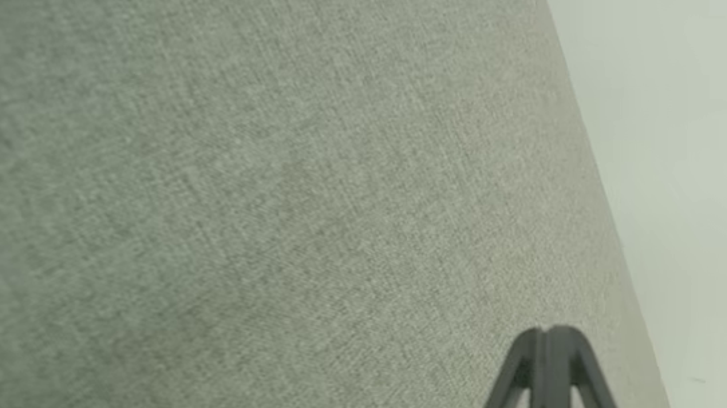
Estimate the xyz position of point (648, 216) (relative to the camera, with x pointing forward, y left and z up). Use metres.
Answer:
(0.560, -0.254, -0.005)

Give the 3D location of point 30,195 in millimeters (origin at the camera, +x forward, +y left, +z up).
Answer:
(130, 55, 0)

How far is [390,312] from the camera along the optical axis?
19.1 centimetres

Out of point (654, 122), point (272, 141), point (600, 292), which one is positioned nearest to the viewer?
point (272, 141)

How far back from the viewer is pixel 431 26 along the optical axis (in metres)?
0.259

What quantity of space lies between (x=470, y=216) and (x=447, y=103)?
4.2 cm

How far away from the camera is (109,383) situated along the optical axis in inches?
5.11

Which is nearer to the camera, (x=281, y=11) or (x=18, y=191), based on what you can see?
(x=18, y=191)

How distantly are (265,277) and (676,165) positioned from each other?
47.7cm

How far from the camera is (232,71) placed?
17.3 cm

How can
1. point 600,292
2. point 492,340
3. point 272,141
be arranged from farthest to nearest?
point 600,292 → point 492,340 → point 272,141

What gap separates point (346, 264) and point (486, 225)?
0.082 m

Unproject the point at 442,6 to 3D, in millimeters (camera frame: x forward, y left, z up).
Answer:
(273, -32, 77)

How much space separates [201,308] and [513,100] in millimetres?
202

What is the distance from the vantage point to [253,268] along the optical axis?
160 millimetres

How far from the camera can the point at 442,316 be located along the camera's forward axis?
20.9 cm

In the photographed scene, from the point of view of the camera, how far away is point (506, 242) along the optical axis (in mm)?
258

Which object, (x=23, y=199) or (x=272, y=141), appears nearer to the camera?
(x=23, y=199)

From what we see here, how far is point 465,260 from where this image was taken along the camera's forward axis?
0.229m

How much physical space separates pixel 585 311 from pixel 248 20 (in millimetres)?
212

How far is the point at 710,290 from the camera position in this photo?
0.555m

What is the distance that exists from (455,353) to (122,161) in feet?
0.372
